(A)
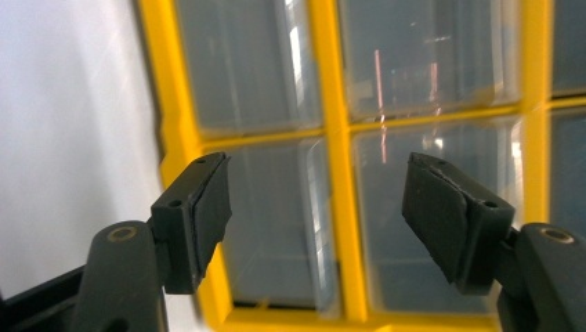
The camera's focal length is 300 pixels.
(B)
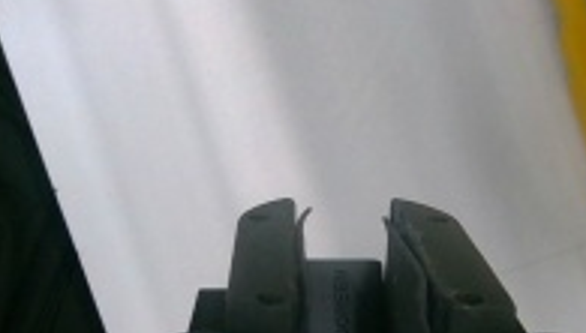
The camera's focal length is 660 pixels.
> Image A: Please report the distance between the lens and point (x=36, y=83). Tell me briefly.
Maybe 12.5 cm.
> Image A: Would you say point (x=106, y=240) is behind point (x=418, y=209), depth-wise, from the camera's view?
Nope.
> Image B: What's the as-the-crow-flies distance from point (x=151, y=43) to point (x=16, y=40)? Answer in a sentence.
It comes to 7.5 cm.
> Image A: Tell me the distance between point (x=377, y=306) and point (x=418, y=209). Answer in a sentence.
I'd say 11.9 cm.
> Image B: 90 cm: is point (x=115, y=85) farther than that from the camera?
Nope.
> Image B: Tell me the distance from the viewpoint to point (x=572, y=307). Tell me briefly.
Around 34.5 cm.
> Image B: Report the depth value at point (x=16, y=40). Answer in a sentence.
That's 36.5 cm.
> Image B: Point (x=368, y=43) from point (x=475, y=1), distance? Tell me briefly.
Just about 6.1 cm.
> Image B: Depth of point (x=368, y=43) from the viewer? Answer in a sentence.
It's roughly 35.8 cm from the lens.
